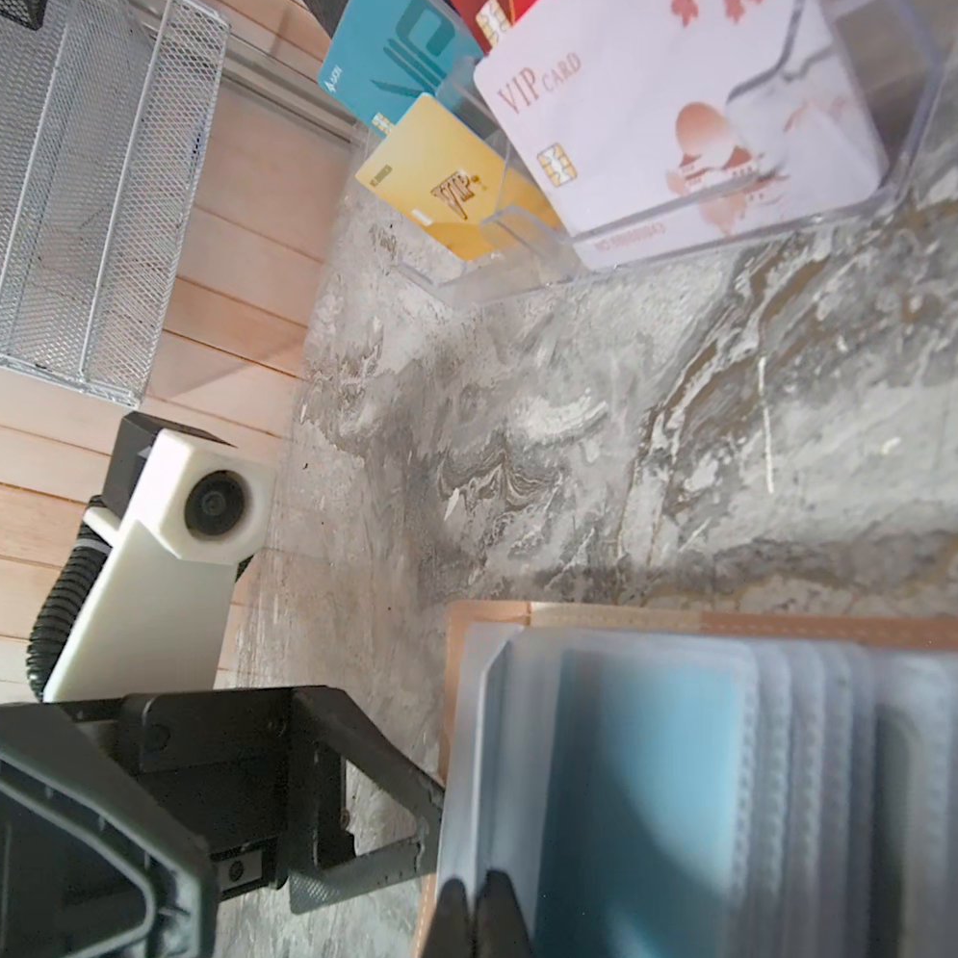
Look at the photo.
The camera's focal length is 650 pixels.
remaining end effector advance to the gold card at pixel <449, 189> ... 189 millimetres
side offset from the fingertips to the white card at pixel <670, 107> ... Right by 41 millimetres
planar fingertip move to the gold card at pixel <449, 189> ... Left by 4 millimetres, then up by 89 millimetres
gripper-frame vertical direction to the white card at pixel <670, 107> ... Up
